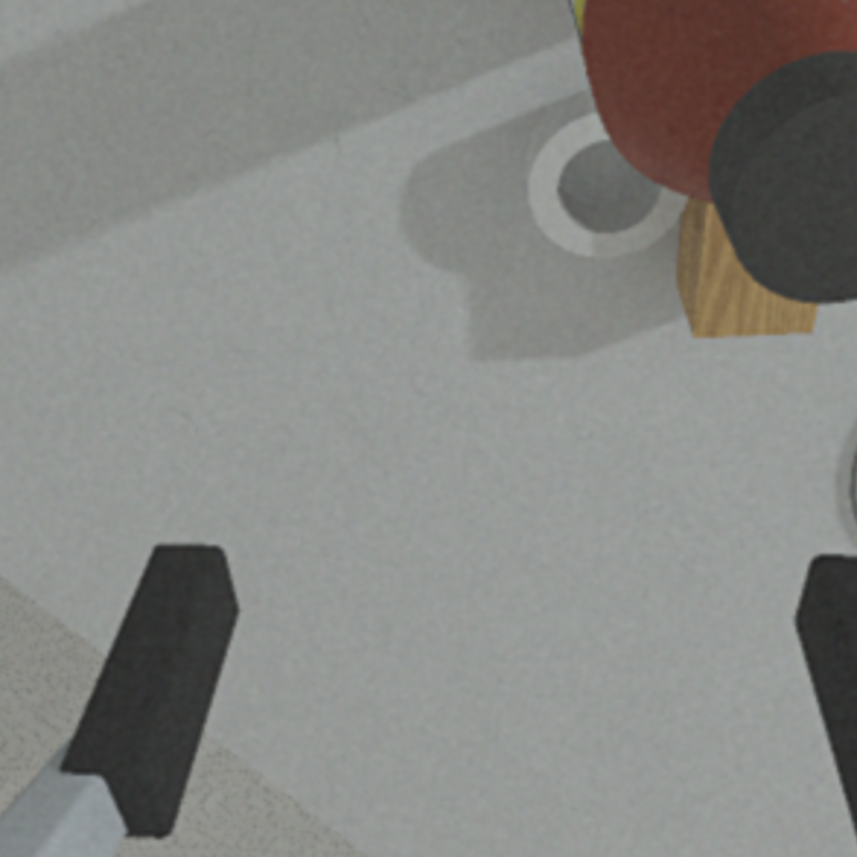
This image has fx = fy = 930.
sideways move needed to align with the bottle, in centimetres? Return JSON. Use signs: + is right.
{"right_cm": 3.0}

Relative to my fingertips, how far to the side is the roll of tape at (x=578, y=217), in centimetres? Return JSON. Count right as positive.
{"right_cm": 2.0}

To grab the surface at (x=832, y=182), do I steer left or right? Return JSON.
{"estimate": "right"}

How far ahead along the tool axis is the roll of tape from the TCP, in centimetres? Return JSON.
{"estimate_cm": 18.6}

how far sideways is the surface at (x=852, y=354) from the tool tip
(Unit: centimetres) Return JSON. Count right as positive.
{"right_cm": 12.7}

